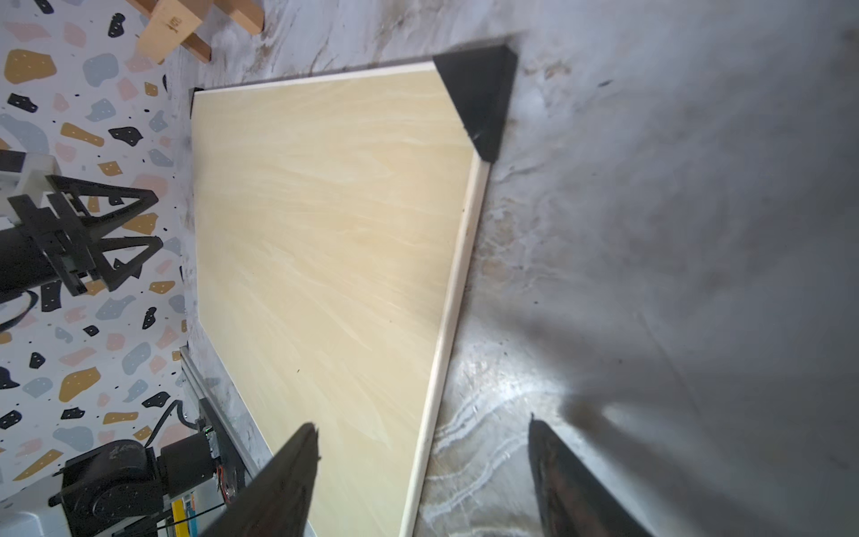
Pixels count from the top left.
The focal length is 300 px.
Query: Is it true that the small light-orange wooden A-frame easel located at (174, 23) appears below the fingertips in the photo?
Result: no
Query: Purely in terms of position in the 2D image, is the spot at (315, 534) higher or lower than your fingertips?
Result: lower
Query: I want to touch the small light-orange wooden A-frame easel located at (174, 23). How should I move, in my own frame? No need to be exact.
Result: left 19 cm, up 14 cm and forward 21 cm
